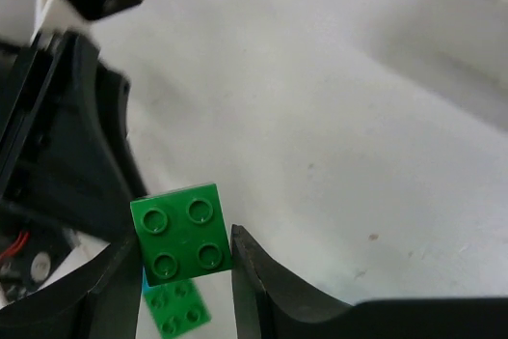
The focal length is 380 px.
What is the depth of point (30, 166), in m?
0.207
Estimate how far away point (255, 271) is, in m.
0.096
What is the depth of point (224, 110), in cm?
35.6
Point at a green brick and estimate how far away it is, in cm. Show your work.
Location: (178, 225)
Endpoints: (172, 192), (190, 277)
Apparent size = sqrt((190 - 172)^2 + (277 - 192)^2) = 87 px
True size: about 3.1 cm
Distance = focal length * true size / apparent size = 380 * 3.1 / 87 = 13.5 cm
